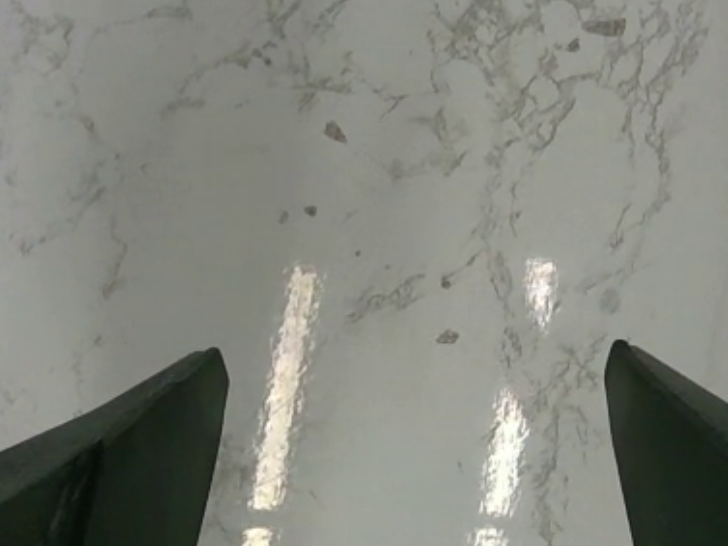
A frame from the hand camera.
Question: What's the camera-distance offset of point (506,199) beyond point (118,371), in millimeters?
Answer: 55 mm

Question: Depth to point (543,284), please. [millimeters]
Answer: 359 mm

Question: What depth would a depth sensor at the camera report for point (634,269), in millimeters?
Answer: 378 mm

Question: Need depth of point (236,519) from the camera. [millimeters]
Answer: 315 mm

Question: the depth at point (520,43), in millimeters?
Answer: 339 mm

